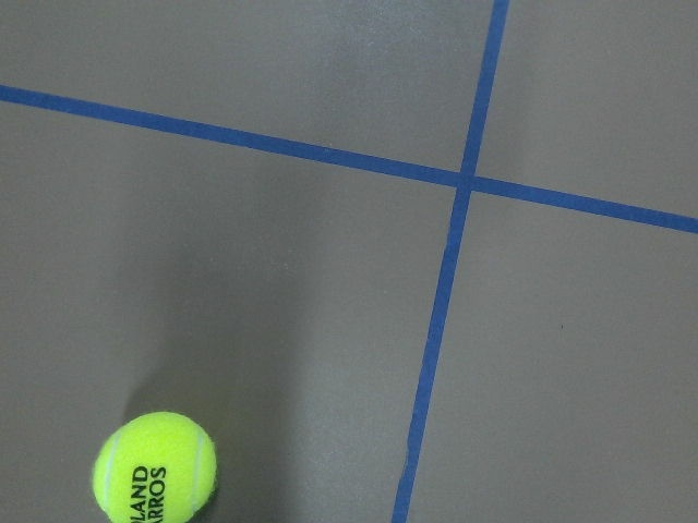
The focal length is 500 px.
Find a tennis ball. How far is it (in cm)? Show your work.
Position in the image: (154, 474)
Opposite edges: (94, 467), (215, 467)
Size in the image = 215 − 94 = 121 px
Real size ≈ 6.7 cm
Distance from the camera = focal length × real size / size in the image = 500 × 6.7 / 121 = 27.7 cm
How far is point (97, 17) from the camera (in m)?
0.333
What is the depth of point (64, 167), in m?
0.335
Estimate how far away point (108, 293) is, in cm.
33.7
